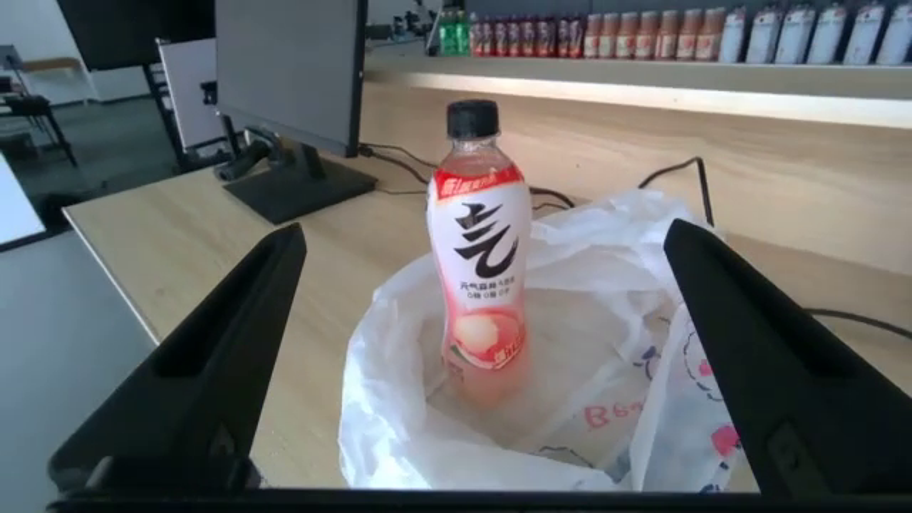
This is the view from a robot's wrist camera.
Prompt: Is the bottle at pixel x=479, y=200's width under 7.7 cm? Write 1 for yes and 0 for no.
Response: 1

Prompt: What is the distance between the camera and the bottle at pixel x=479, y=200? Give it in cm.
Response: I'd estimate 26.0 cm.

